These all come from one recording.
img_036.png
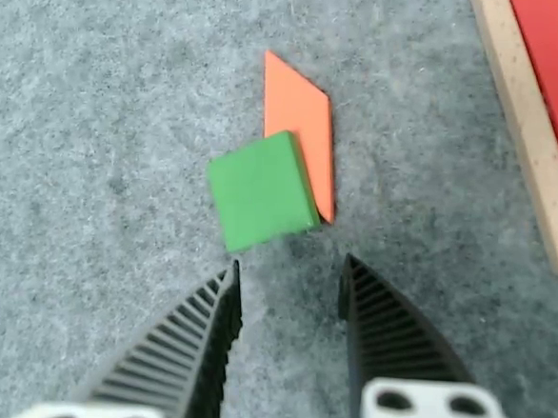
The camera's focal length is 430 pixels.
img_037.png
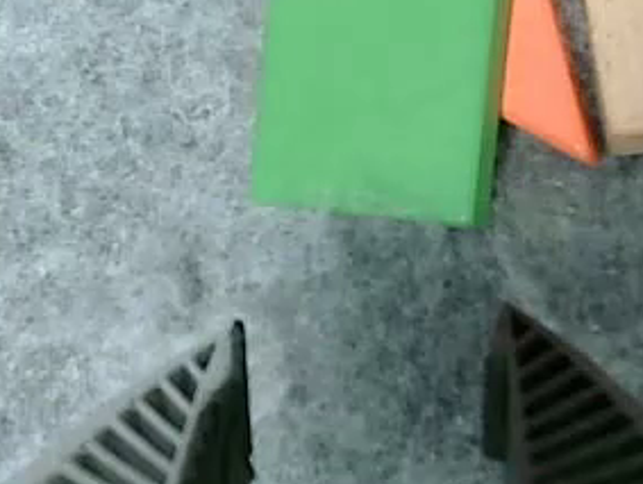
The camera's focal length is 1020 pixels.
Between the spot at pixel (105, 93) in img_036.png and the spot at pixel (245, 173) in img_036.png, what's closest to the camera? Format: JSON {"value": "spot at pixel (245, 173) in img_036.png"}
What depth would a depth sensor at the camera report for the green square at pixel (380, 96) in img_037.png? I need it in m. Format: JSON {"value_m": 0.142}
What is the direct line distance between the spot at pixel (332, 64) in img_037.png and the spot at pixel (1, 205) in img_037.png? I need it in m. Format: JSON {"value_m": 0.060}
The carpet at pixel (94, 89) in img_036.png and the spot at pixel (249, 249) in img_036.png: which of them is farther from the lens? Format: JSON {"value": "carpet at pixel (94, 89) in img_036.png"}
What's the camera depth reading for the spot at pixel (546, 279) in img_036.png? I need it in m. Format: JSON {"value_m": 0.132}
